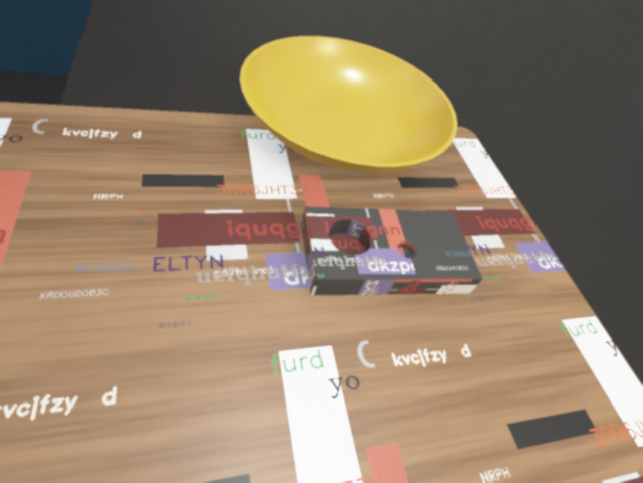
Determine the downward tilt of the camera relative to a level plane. About 49°
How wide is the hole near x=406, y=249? About 1.3 centimeters
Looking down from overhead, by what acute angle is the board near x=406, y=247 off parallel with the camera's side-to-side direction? About 8°
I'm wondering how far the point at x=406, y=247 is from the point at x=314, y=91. About 18.5 centimeters
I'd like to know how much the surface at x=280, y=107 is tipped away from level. About 26°
